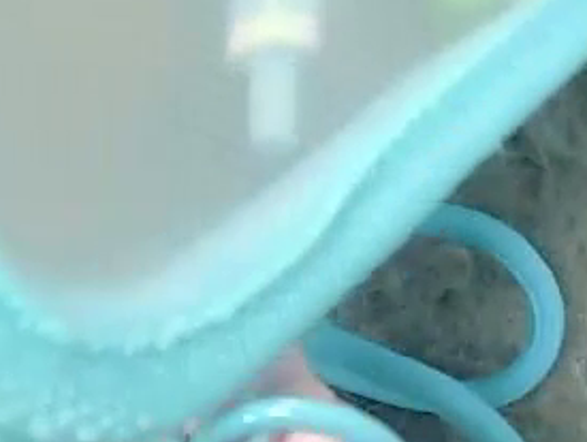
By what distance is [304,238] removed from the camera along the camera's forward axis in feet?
0.33

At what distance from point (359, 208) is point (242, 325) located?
0.02 m

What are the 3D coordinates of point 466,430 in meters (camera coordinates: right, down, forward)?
(0.030, 0.036, 0.161)

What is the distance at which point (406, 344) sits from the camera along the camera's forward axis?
166 millimetres

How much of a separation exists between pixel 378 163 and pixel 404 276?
6.2 centimetres

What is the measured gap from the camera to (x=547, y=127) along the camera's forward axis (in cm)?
17.7

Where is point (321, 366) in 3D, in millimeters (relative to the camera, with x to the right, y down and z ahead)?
(5, 24, 159)

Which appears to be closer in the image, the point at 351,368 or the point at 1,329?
the point at 1,329

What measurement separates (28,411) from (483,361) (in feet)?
0.34

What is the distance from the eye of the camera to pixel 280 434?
0.11 m

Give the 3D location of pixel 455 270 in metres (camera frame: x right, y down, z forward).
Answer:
(0.029, 0.009, 0.170)

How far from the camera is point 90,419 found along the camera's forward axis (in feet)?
0.27

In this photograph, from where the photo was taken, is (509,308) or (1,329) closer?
(1,329)

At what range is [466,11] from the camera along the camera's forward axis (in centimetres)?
17.0

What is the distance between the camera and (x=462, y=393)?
0.16 meters

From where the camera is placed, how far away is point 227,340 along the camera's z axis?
0.305 feet

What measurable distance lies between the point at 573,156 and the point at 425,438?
0.06 metres

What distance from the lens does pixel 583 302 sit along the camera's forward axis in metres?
0.17

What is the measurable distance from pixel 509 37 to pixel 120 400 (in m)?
0.07
